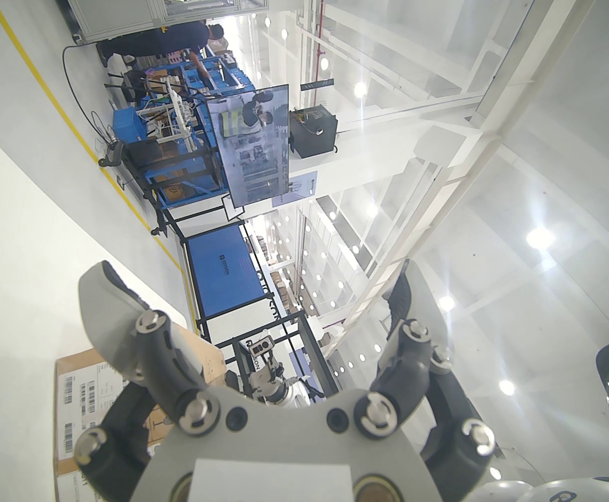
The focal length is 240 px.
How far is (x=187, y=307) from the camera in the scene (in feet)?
10.192

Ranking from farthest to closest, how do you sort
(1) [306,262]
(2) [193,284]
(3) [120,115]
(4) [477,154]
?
(1) [306,262], (4) [477,154], (2) [193,284], (3) [120,115]

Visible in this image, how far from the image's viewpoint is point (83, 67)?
204.4 cm

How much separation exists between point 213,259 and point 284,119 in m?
2.382

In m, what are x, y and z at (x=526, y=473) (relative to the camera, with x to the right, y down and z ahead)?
(4.141, 4.111, 3.965)

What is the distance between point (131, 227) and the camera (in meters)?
2.155

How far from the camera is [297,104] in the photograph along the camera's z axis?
183.83 inches

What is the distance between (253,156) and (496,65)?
366.5cm

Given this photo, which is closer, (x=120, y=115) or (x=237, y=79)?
(x=120, y=115)

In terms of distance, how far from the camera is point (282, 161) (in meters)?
2.949

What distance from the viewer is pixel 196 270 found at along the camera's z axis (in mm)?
3698

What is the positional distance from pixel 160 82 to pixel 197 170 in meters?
1.860

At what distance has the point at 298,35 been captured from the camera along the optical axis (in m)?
4.635

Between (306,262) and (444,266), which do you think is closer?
(444,266)

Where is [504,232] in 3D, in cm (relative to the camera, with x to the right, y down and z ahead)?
(350.8, -32.8, 422.3)

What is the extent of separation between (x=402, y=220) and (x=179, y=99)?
4.476 m

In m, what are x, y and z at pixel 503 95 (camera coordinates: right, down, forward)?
(2.839, -2.219, 3.314)

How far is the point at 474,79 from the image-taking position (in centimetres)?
356.7

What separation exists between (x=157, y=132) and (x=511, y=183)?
17.892ft

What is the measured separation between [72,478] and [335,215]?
19.959 feet

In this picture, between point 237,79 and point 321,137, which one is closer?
point 321,137

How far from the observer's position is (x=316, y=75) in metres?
4.805

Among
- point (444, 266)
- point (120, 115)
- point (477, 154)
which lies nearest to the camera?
point (120, 115)
